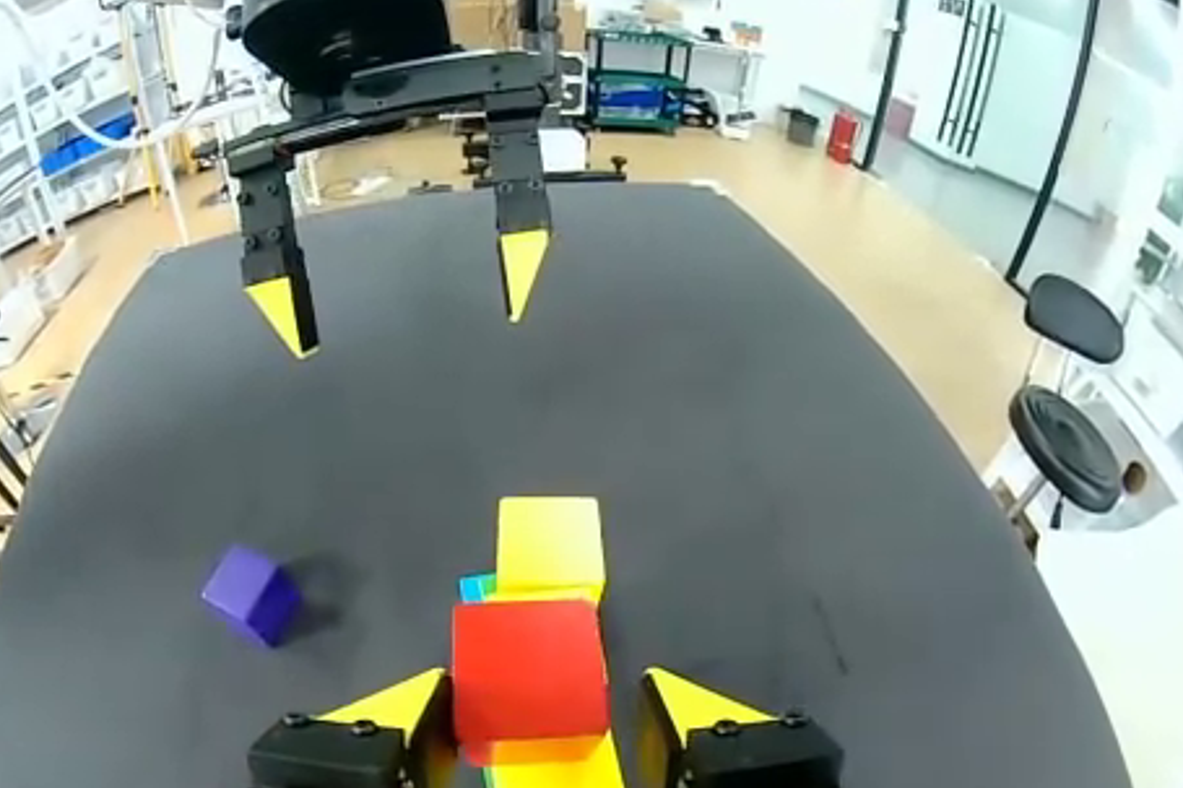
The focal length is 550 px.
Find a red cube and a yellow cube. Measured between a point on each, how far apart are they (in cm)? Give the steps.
Red cube: pixel (529, 659), depth ≈ 10.0 cm
Yellow cube: pixel (552, 550), depth ≈ 15.4 cm
Offset in the image plane ≈ 1.5 cm
Depth offset = 15.4 - 10.0 = 5.4 cm
Distance = sqrt(offset in the image plane^2 + depth offset^2) = sqrt(1.5^2 + 5.4^2) = 5.6 cm
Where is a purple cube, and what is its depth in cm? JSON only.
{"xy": [256, 599], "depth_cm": 20.0}
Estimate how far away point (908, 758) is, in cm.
19.0
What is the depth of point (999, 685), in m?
0.21
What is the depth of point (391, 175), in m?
2.59
